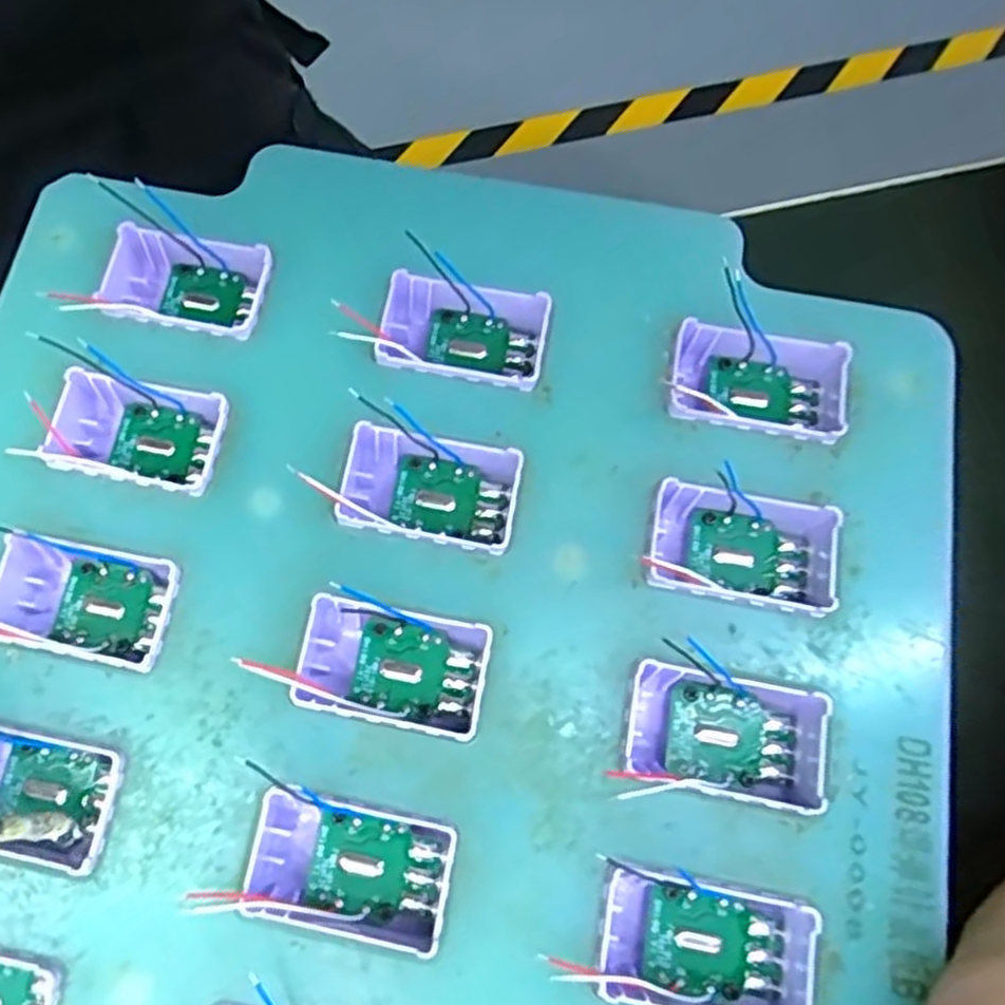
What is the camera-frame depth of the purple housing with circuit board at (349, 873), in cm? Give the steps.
Edge pixels: (250, 846), (447, 894)
Physical span parallel to the image plane ≈ 3.3 cm
Span in the image = √((447 - 250)² + (894 - 846)²) = 203 px
Focal length ≈ 800 px
Depth = focal length × physical span / span in the image = 800 × 3.3 / 203 = 13.0 cm
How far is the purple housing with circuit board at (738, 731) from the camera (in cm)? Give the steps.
Edge pixels: (627, 716), (826, 755)
Physical span parallel to the image plane ≈ 3.4 cm
Span in the image = √((826 - 627)² + (755 - 716)²) = 203 px
Depth = focal length × physical span / span in the image = 800 × 3.4 / 203 = 13.4 cm
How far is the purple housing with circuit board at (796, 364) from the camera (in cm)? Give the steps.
Edge pixels: (671, 366), (848, 394)
Physical span parallel to the image plane ≈ 3.4 cm
Span in the image = √((848 - 671)² + (394 - 366)²) = 179 px
Depth = focal length × physical span / span in the image = 800 × 3.4 / 179 = 15.2 cm
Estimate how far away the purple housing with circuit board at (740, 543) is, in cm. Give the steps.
Edge pixels: (650, 531), (836, 564)
Physical span parallel to the image plane ≈ 3.4 cm
Span in the image = √((836 - 650)² + (564 - 531)²) = 189 px
Depth = focal length × physical span / span in the image = 800 × 3.4 / 189 = 14.4 cm
